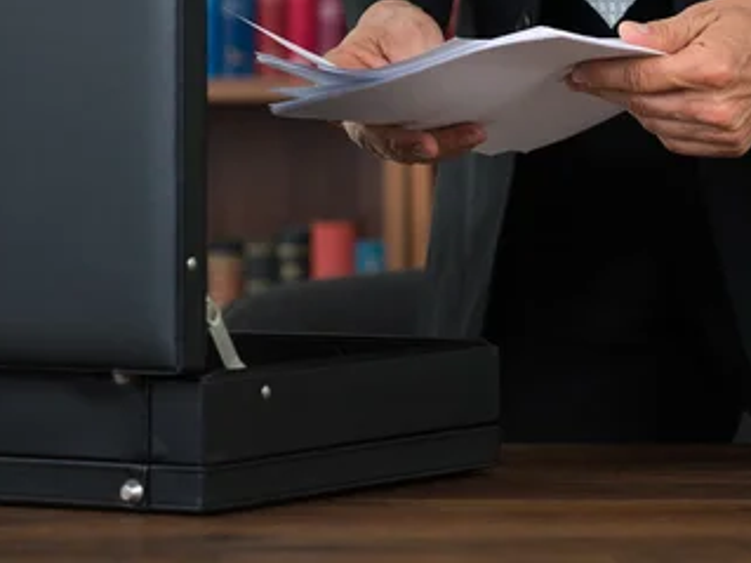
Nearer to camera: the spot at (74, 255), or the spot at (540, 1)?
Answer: spot at (74, 255)
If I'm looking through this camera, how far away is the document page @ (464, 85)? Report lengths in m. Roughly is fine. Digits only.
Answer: 1.9
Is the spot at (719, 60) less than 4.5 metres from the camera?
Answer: Yep
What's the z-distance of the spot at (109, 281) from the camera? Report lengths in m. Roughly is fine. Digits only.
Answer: 1.7
